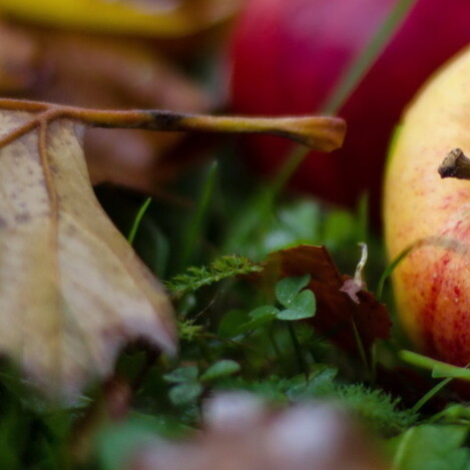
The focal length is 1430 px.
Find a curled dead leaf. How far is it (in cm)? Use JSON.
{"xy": [338, 300], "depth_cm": 23.3}
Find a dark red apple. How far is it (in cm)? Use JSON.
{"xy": [351, 11], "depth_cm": 29.8}
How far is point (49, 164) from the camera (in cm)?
22.8
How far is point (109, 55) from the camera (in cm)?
32.7
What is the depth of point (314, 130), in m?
0.24
